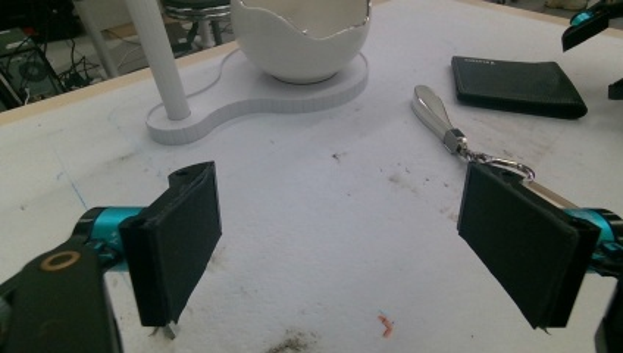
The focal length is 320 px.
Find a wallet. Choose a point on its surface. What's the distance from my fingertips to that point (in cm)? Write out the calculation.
Where the fingertips would meet: at (340, 194), depth ≈ 11.2 cm
Wallet: at (519, 87), depth ≈ 31.8 cm
Ahead = object depth - fingertip depth = 31.8 - 11.2 = 20.6 cm
Right of the fingertips ≈ 20.0 cm
Down from the fingertips ≈ -9.5 cm
Total distance = sqrt(ahead^2 + right^2 + down^2) = sqrt(20.6^2 + 20.0^2 + (-9.5)^2) = 30.2 cm
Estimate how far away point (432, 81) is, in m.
0.358
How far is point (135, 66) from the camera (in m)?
1.838
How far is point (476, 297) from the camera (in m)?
0.176
